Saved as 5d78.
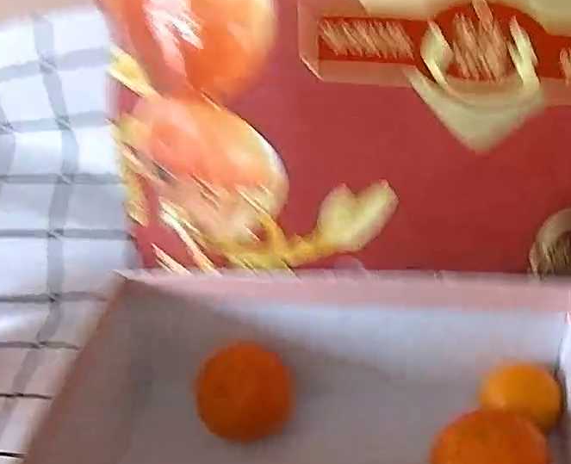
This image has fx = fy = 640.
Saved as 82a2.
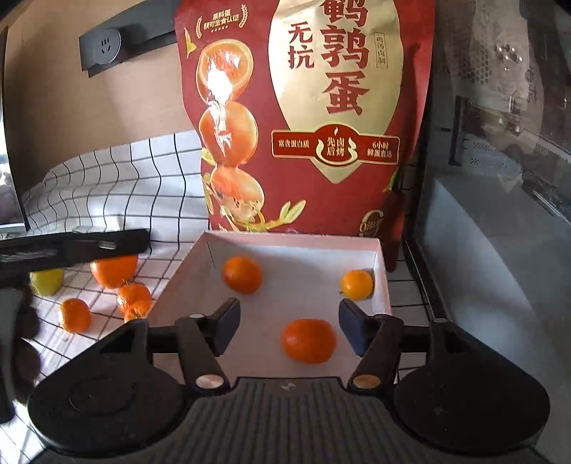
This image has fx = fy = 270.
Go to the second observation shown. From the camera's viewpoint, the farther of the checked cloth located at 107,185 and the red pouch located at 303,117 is the checked cloth.
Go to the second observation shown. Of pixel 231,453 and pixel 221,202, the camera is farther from pixel 221,202.
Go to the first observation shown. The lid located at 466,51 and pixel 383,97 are 3.3cm apart.
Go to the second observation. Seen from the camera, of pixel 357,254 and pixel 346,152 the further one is pixel 357,254.
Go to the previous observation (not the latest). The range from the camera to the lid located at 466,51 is 20.5cm.
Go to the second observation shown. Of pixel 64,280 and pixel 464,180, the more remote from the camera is pixel 64,280.
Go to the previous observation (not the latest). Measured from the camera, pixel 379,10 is 20.8cm away.
